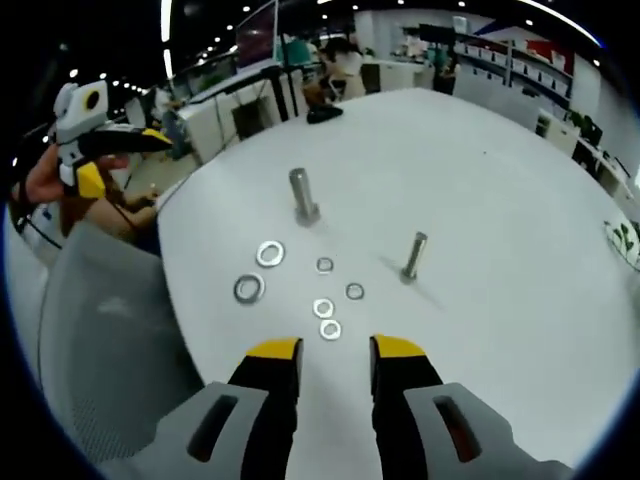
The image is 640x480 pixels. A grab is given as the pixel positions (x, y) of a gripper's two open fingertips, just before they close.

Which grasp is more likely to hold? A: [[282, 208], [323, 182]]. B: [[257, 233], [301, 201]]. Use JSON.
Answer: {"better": "A", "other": "finger_hits_object"}

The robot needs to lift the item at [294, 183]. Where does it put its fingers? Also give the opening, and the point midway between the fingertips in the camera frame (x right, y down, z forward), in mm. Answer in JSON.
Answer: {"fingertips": [[294, 208], [312, 182]], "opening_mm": 49, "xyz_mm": [-26, -56, 234]}

